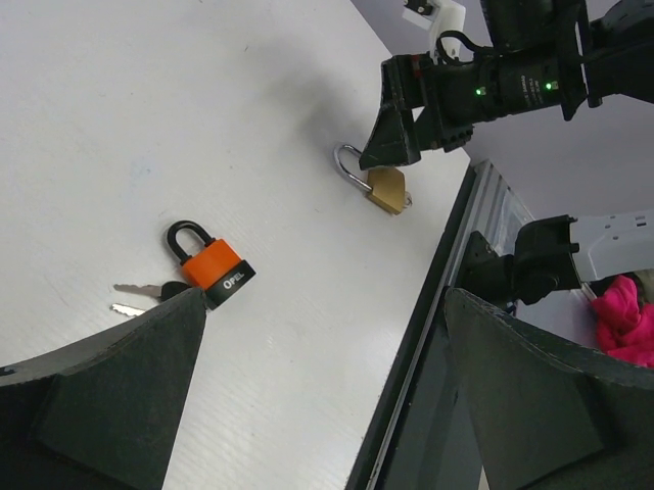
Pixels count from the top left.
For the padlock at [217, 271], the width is 0.042 m.
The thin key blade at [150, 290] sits 0.294 m from the camera.
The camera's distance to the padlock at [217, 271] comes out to 0.311 m.
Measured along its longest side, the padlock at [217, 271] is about 0.072 m.
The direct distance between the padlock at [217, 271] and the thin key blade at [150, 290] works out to 0.049 m.
